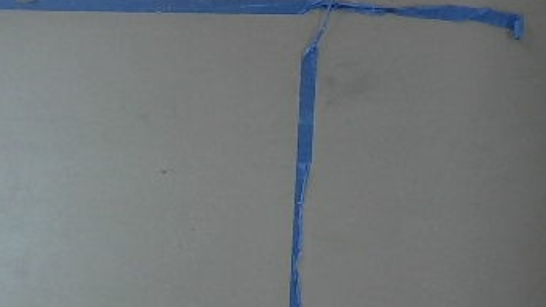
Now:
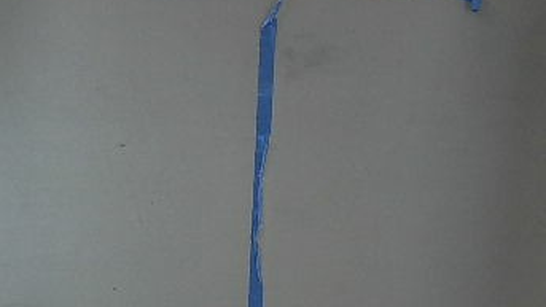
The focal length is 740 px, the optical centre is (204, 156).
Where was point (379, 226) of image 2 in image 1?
[420, 254]
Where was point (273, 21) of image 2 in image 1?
[313, 50]
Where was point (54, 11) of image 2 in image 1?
[99, 41]
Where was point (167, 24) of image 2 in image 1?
[209, 53]
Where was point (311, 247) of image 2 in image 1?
[351, 274]
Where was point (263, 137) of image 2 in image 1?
[304, 164]
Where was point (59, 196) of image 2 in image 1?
[101, 222]
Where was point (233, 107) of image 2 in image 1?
[274, 134]
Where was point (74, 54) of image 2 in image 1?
[117, 83]
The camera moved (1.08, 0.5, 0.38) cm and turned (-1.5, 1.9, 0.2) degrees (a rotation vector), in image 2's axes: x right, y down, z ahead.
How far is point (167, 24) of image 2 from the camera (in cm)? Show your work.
Same point in image 1: (209, 53)
Lens distortion: small
Without the rotation = (209, 53) rotated by (1.5, -1.9, -0.2) degrees = (184, 33)
Parallax in x = 184 - 167 = 17 px
Pixels from centre = 184 - 204 = -20 px
Depth = (focal length * move right - pixels from centre * move ahead) / parallax = (740 * 1.08 - (-20) * 0.38) / 17 = (799.2 - (-7.6)) / 17 = 806.8 / 17 = 47.5 cm
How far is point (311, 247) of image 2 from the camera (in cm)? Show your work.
Same point in image 1: (351, 274)
Lens distortion: small
Without the rotation = (351, 274) rotated by (1.5, -1.9, -0.2) degrees = (326, 253)
Parallax in x = 326 - 311 = 15 px
Pixels from centre = 326 - 204 = 122 px
Depth = (focal length * move right - pixels from centre * move ahead) / parallax = (740 * 1.08 - 122 * 0.38) / 15 = (799.2 - 46.36) / 15 = 752.84 / 15 = 50.2 cm
